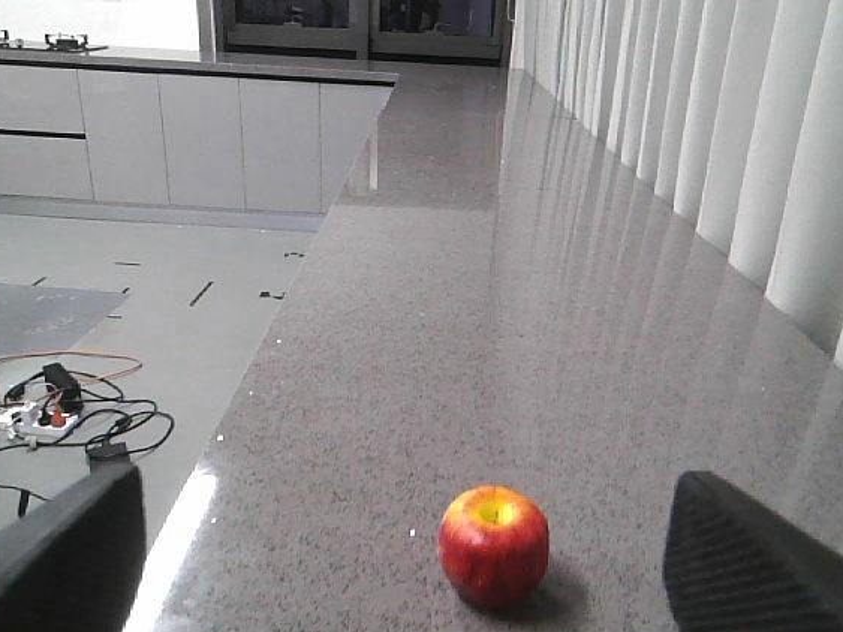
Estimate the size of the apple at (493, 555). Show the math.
Actual span ≈ 7.7 cm
Edge pixels: (493, 485), (493, 610)
Span in pixels = 610 - 485 = 125 px
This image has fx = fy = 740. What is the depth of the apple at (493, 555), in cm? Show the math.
Depth = focal length × actual span / span in pixels = 740 × 7.7 / 125 = 45.6 cm
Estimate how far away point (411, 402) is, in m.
0.726
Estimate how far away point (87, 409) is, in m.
2.277
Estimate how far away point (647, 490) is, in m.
0.612
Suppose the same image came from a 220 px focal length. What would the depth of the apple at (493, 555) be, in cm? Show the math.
Depth = focal length × actual span / span in pixels = 220 × 7.7 / 125 = 13.6 cm
